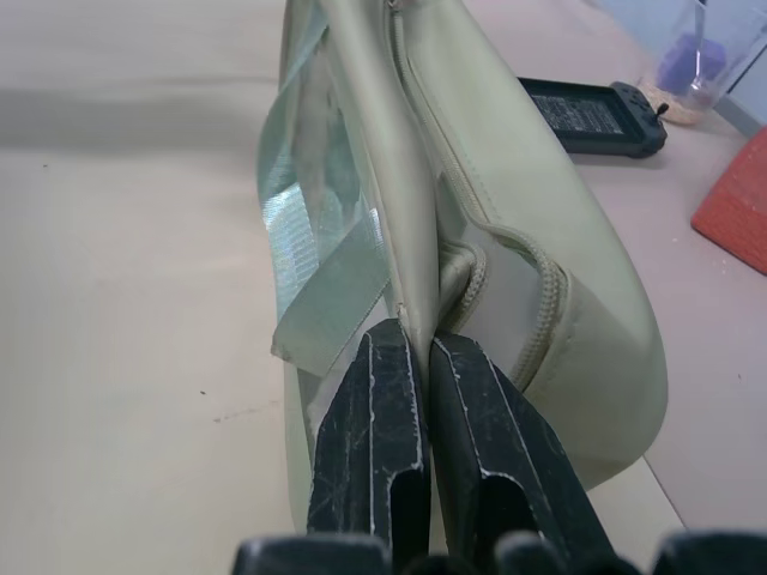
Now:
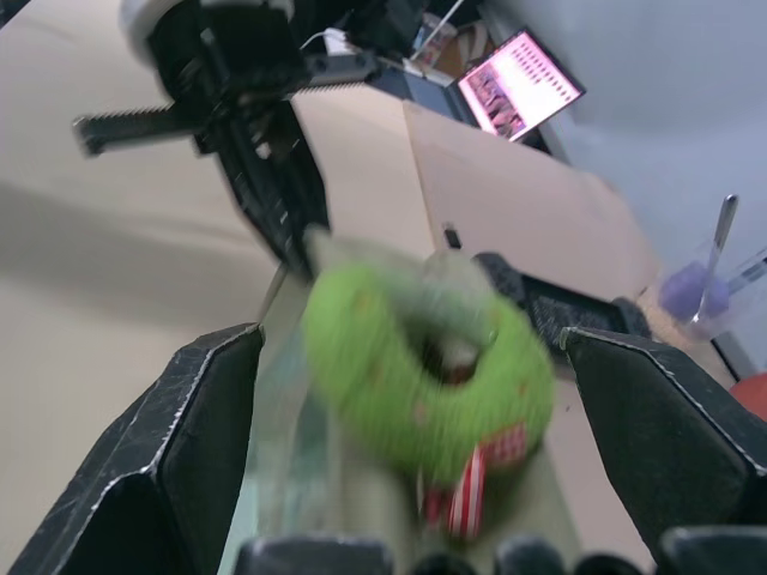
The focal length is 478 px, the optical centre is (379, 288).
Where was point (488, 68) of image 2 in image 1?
out of view
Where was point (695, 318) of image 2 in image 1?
[694, 85]
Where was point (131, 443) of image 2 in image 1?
on the gripper
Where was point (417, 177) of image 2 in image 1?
hidden
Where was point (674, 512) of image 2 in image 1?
on the gripper
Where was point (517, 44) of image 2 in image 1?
out of view
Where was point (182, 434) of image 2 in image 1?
on the gripper
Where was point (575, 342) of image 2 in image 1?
on the gripper
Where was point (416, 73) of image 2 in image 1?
out of view
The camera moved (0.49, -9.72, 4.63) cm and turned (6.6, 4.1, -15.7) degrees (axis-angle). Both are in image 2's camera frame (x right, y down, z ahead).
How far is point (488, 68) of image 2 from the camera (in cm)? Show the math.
Same point in image 1: out of view, so can't triangulate
Depth by eye ≈ 99.7 cm
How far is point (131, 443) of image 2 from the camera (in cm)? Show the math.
Same point in image 1: it moves with the camera, so can't triangulate
Depth by eye ≈ 5.9 cm
